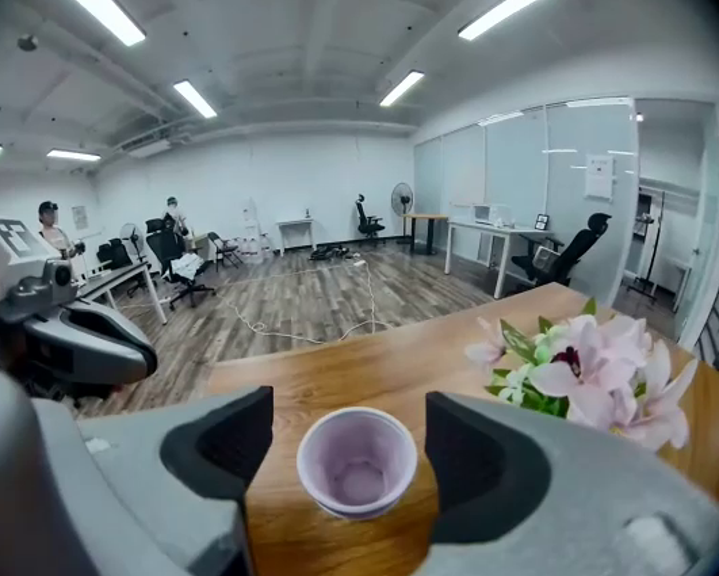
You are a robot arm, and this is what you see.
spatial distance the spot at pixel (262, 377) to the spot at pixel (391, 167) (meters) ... 5.58
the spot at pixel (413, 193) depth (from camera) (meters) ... 5.06
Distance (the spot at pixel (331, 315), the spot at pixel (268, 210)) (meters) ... 3.57
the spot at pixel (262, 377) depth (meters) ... 0.30
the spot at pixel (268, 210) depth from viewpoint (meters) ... 4.30
